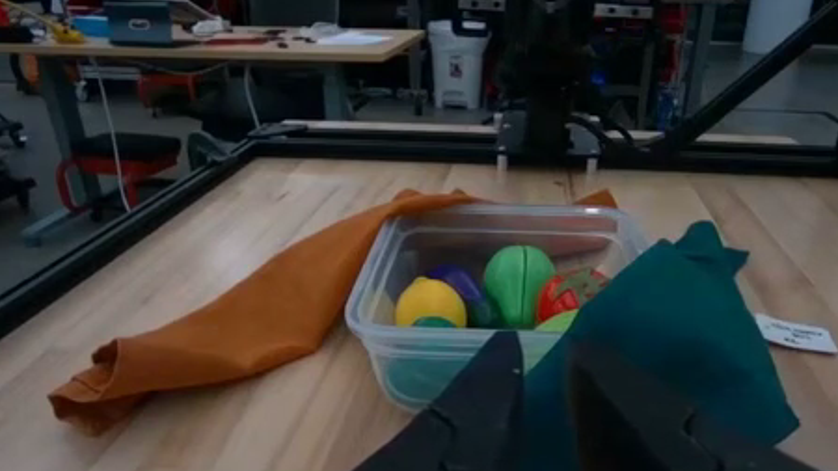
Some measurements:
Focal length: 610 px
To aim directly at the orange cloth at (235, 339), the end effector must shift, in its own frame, down.
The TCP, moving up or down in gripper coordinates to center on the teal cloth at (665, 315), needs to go 6.5 cm down.
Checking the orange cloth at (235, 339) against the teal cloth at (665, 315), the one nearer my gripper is the teal cloth.
